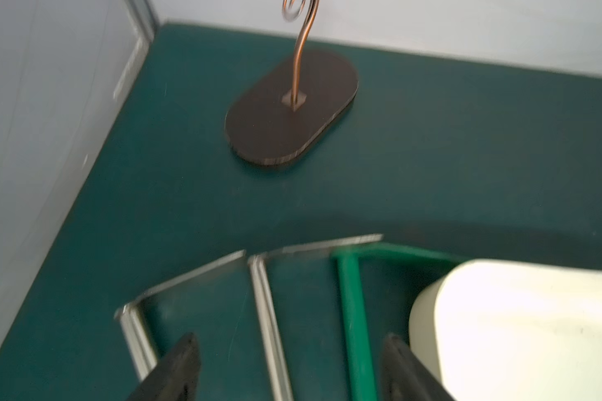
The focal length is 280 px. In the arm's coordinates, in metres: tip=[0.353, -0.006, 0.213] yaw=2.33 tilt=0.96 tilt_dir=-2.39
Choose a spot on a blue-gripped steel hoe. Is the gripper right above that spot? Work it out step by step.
Blue-gripped steel hoe: pixel (270, 332)
Going straight down, the gripper lands at: (286, 354)
Offset right in the image: about -0.015 m
Offset up in the image: about 0.016 m
Image right, in the arm's axes = (cos(yaw), sin(yaw)) = (cos(2.33), sin(2.33)) = (-0.688, 0.725)
Image up, in the arm's axes = (-sin(yaw), cos(yaw)) = (-0.725, -0.688)
Move = offset right * image right + offset up * image up = -0.015 * (-0.688, 0.725) + 0.016 * (-0.725, -0.688) = (-0.001, -0.022) m
New position = tip + move = (0.353, -0.006) + (-0.001, -0.022) = (0.352, -0.028) m
Distance to move = sqrt((-0.001)^2 + (-0.022)^2) = 0.022 m
Lined up (within 0.02 m)? 0.022 >= 0.02, so no
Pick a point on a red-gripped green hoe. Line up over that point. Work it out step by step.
Red-gripped green hoe: pixel (354, 332)
Going straight down, the gripper lands at: (286, 354)
Offset right in the image: about 0.063 m
Offset up in the image: about 0.016 m
Image right, in the arm's axes = (cos(yaw), sin(yaw)) = (cos(2.33), sin(2.33)) = (-0.688, 0.725)
Image up, in the arm's axes = (-sin(yaw), cos(yaw)) = (-0.725, -0.688)
Move = offset right * image right + offset up * image up = 0.063 * (-0.688, 0.725) + 0.016 * (-0.725, -0.688) = (-0.055, 0.035) m
New position = tip + move = (0.353, -0.006) + (-0.055, 0.035) = (0.298, 0.029) m
Distance to move = sqrt((-0.055)^2 + 0.035^2) = 0.065 m
Lined up already (within 0.02 m)? 0.065 >= 0.02, so no
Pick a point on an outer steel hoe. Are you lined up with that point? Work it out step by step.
Outer steel hoe: pixel (134, 332)
Going straight down, the gripper lands at: (286, 354)
Offset right in the image: about -0.141 m
Offset up in the image: about 0.015 m
Image right, in the arm's axes = (cos(yaw), sin(yaw)) = (cos(2.33), sin(2.33)) = (-0.688, 0.725)
Image up, in the arm's axes = (-sin(yaw), cos(yaw)) = (-0.725, -0.688)
Move = offset right * image right + offset up * image up = -0.141 * (-0.688, 0.725) + 0.015 * (-0.725, -0.688) = (0.086, -0.113) m
New position = tip + move = (0.353, -0.006) + (0.086, -0.113) = (0.439, -0.119) m
Distance to move = sqrt(0.086^2 + (-0.113)^2) = 0.142 m
Lined up (within 0.02 m)? 0.142 >= 0.02, so no
